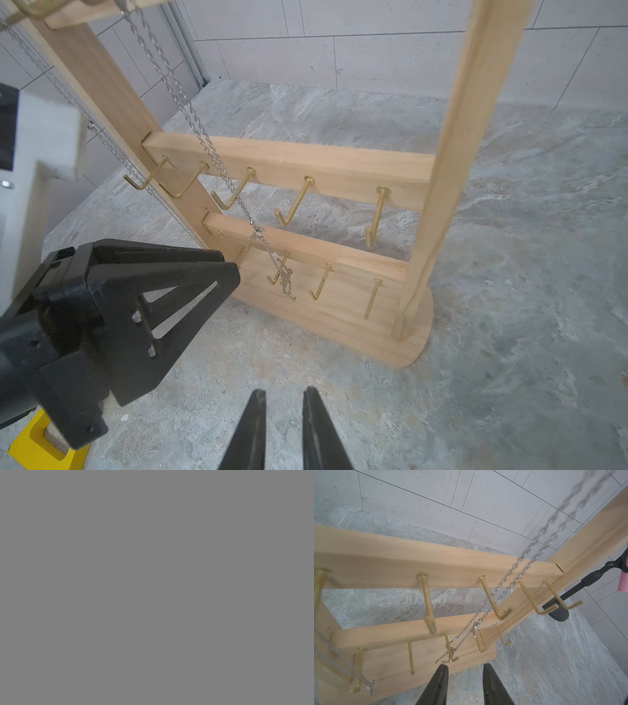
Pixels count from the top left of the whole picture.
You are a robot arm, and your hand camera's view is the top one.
The distance from the surface at (448, 424) to the surface at (282, 121) is 472 mm.
The camera's distance to the surface at (282, 121) comes out to 501 mm.
The z-distance from the camera to the surface at (469, 431) is 220 mm.
From the camera's viewpoint, the closer of the surface at (536, 53) and the surface at (448, 424) is the surface at (448, 424).
